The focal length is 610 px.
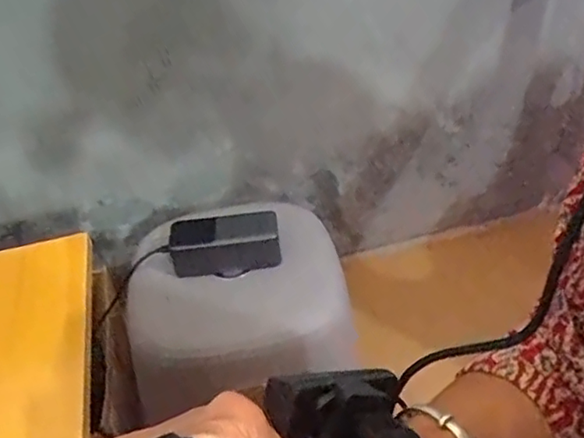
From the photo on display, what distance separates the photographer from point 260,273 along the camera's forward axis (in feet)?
2.40

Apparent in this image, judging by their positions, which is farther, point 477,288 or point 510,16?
point 477,288

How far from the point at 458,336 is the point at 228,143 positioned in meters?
0.62

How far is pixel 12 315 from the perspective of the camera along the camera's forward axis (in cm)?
42.1

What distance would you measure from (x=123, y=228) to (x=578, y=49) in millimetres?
829

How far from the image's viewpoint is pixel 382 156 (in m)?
1.06

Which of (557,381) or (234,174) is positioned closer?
(557,381)

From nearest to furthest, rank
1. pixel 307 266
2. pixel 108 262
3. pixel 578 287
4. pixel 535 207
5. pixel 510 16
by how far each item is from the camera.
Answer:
pixel 578 287
pixel 307 266
pixel 510 16
pixel 108 262
pixel 535 207

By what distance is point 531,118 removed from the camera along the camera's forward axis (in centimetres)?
108.8

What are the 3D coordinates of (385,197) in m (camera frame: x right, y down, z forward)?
(0.172, -0.039, 1.122)

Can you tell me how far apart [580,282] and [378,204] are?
0.80m

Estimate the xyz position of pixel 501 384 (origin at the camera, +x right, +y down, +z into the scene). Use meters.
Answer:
(0.119, 0.094, 0.346)

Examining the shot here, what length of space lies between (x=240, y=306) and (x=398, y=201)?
1.685 feet

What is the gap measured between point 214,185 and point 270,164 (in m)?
0.11

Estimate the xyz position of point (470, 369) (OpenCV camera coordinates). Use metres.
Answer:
(0.108, 0.092, 0.371)

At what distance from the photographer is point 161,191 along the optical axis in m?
1.02

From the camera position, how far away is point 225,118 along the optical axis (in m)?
0.98

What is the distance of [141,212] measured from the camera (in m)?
1.03

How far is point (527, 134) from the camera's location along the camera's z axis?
43.52 inches

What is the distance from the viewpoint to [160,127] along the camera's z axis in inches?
35.67

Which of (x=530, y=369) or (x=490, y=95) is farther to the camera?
(x=490, y=95)

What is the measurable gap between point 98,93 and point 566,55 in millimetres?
765

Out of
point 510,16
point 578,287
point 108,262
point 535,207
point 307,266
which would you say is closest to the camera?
point 578,287
